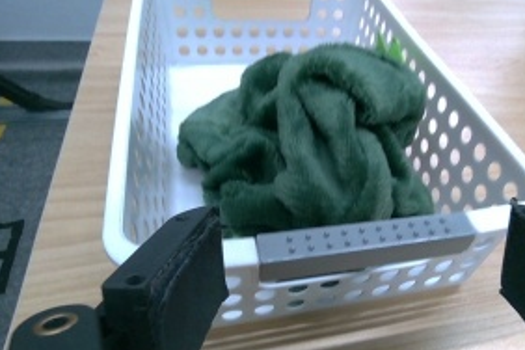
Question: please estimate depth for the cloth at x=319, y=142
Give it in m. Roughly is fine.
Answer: 0.18 metres from the camera.

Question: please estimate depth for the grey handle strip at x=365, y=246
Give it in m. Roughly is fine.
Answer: 0.14 metres from the camera.

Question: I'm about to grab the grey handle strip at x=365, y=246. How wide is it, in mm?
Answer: Just about 17 millimetres.

